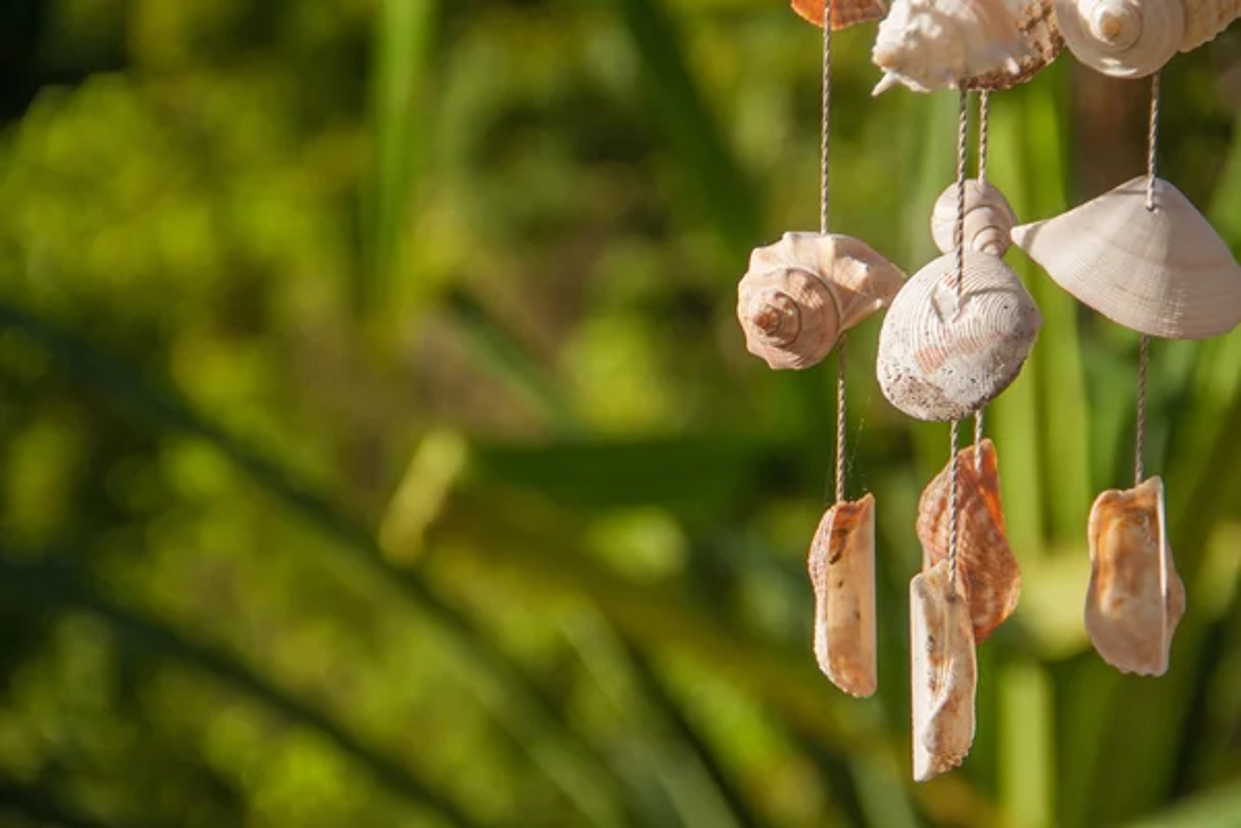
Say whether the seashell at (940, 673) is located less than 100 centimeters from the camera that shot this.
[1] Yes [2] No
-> [1] Yes
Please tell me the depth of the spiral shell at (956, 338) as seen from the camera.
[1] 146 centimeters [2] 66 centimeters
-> [2] 66 centimeters
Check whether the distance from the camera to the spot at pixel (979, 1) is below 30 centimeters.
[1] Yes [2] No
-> [2] No
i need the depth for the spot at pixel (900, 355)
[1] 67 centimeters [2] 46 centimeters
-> [1] 67 centimeters
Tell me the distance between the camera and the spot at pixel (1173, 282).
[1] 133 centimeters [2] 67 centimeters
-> [2] 67 centimeters
